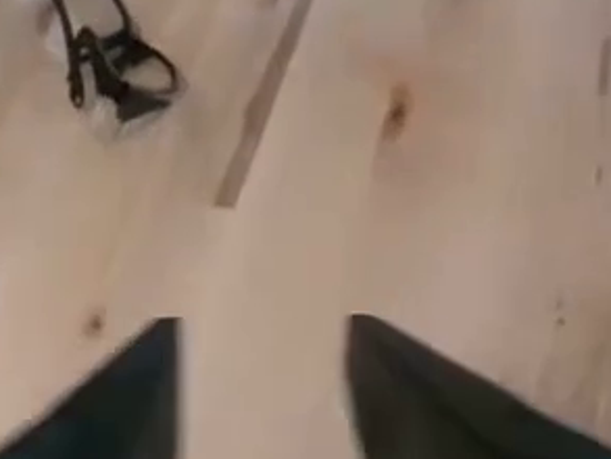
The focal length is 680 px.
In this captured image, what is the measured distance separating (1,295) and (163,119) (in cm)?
10.2

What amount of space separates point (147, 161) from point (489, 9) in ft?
0.501

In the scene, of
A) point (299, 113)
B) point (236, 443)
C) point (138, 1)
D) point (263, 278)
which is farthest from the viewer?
point (138, 1)

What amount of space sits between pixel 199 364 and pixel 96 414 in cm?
17.5

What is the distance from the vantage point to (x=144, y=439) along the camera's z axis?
80mm

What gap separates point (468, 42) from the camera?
28.1 cm

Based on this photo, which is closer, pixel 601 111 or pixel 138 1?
pixel 601 111

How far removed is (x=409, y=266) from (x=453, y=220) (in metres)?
0.023

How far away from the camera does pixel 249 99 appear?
28.8 centimetres

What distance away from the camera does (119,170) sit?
11.16 inches

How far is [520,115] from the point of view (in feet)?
0.865

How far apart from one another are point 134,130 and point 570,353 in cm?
18.9

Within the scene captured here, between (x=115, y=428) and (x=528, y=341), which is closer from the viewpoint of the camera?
(x=115, y=428)

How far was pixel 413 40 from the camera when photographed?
286mm

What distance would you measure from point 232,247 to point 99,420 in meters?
0.192

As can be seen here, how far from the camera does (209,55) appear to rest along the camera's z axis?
0.302 metres

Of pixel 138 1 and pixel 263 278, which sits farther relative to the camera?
pixel 138 1

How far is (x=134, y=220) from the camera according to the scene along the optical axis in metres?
0.271

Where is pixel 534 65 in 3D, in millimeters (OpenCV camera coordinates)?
(85, -62, 271)

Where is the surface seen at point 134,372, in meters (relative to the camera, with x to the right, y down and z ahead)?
(-0.021, 0.018, 0.082)

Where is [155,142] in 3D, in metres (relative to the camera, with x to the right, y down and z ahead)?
(-0.065, -0.037, 0.286)

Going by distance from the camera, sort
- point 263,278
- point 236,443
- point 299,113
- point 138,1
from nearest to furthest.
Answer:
point 236,443 < point 263,278 < point 299,113 < point 138,1

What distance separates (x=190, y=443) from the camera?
22.9cm
